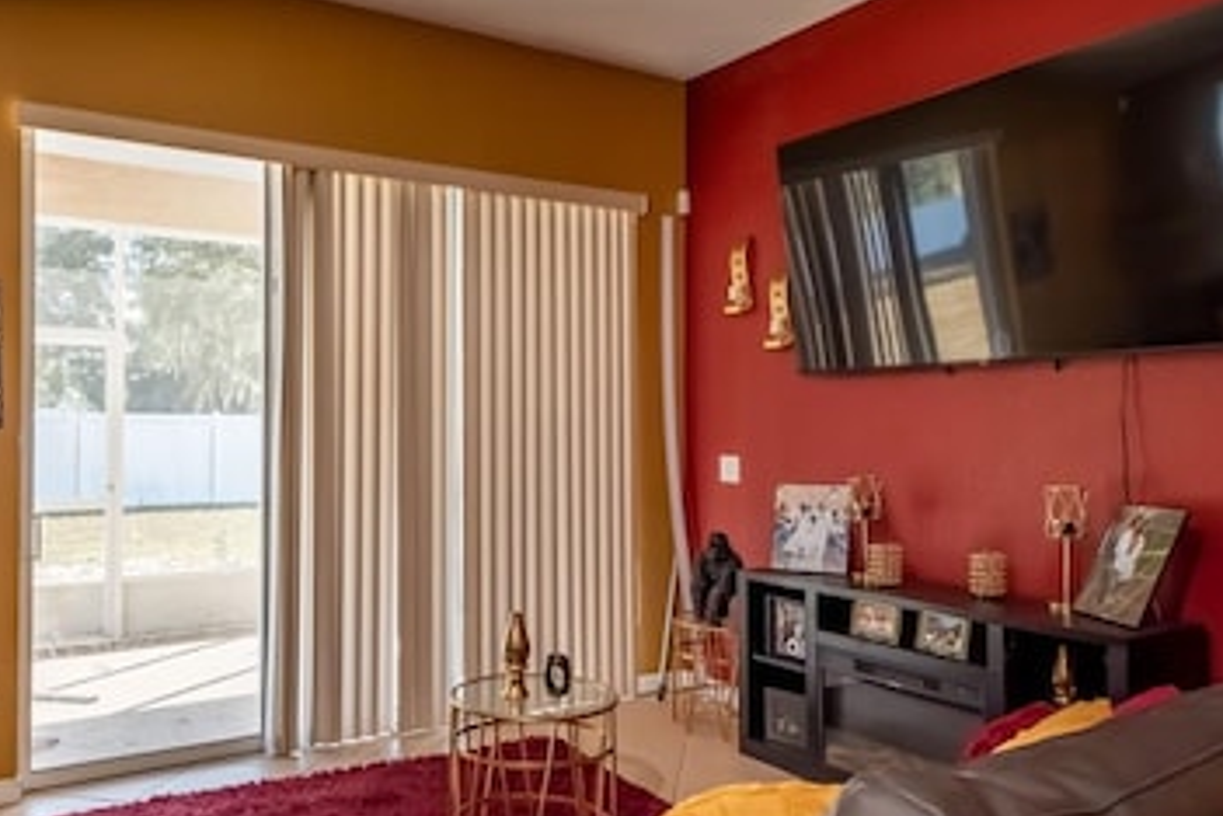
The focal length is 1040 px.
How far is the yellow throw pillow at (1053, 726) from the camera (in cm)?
172.9
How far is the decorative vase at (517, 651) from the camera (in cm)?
288.9
